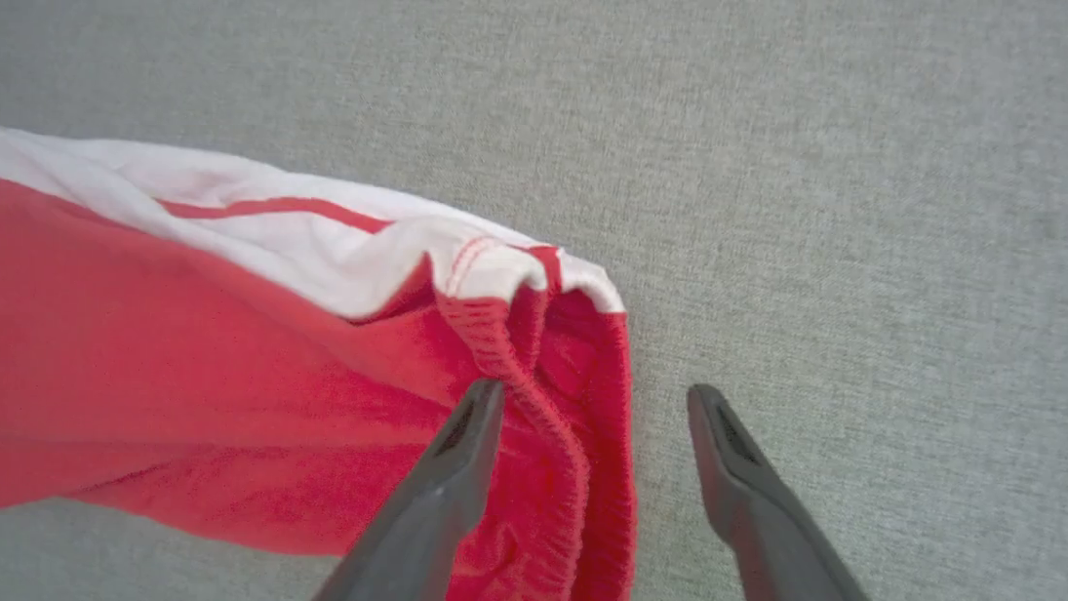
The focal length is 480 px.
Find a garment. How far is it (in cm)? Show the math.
Position in the image: (197, 390)
Edges: (246, 545), (335, 179)
Apparent size = √((335 - 246)² + (545 - 179)²) = 377 px
Real size ≈ 12.2 cm
Depth = focal length · real size / apparent size = 480 · 12.2 / 377 = 15.5 cm
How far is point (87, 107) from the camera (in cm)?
19.5
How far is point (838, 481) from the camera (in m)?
0.133
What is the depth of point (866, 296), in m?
0.137
